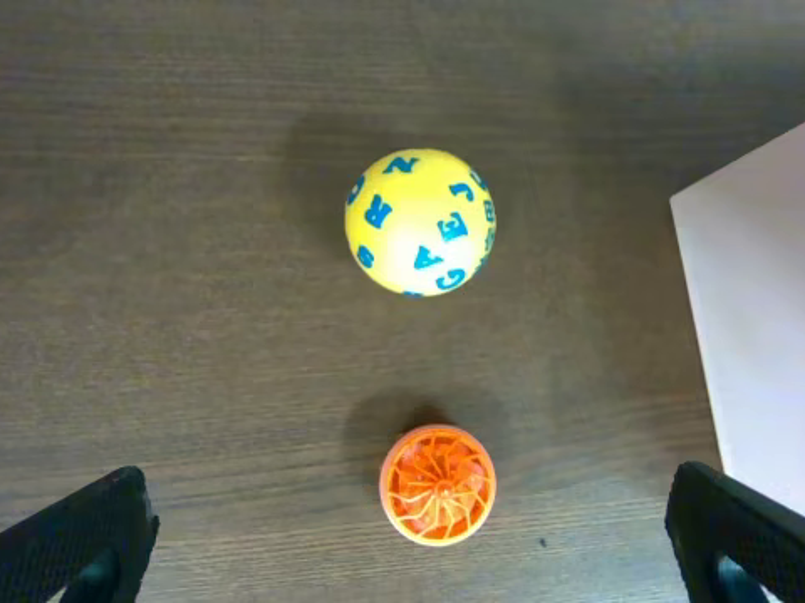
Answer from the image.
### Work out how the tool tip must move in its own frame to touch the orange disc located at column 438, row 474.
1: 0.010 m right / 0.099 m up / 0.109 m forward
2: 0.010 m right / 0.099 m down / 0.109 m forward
2

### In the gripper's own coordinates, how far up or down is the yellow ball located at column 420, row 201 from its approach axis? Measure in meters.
0.013 m up.

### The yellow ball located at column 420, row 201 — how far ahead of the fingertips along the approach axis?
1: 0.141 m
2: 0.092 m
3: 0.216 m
1

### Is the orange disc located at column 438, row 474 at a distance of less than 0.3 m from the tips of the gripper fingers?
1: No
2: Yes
2

